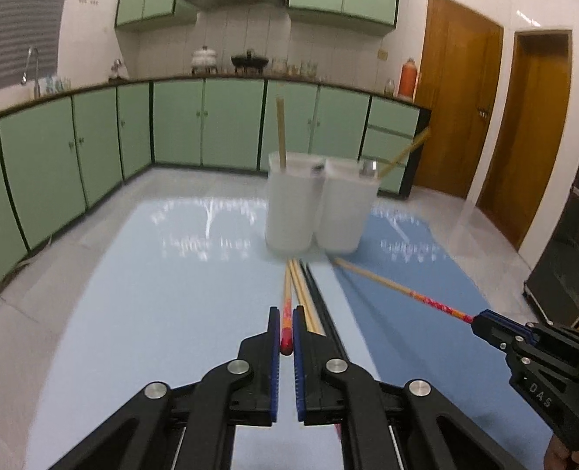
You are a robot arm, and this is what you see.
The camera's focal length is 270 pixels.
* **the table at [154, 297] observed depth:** 11 in
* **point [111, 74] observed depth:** 64 in
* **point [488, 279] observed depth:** 49 in
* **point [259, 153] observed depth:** 76 in
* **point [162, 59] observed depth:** 78 in
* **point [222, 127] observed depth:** 73 in
